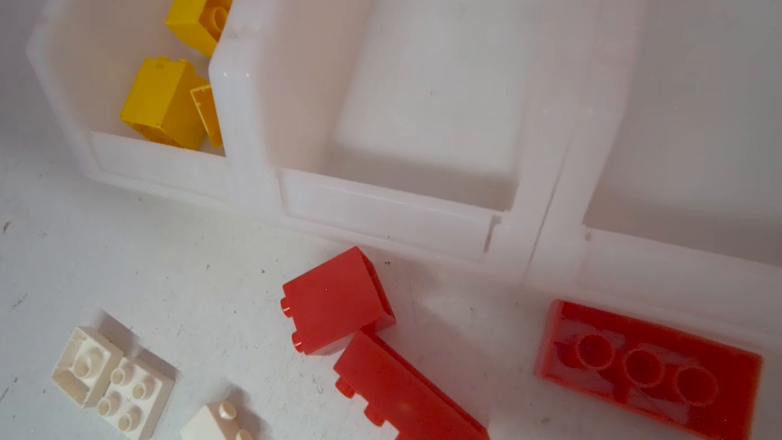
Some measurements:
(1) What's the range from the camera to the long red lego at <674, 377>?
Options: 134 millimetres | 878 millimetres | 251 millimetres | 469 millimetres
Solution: 134 millimetres
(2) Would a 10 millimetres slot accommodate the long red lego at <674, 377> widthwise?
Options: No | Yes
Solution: No
